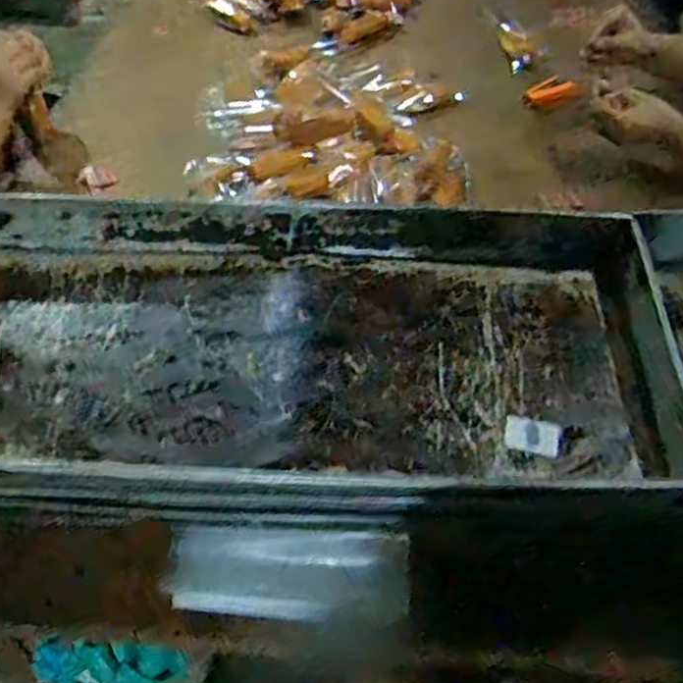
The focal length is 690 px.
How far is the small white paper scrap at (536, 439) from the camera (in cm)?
70.3
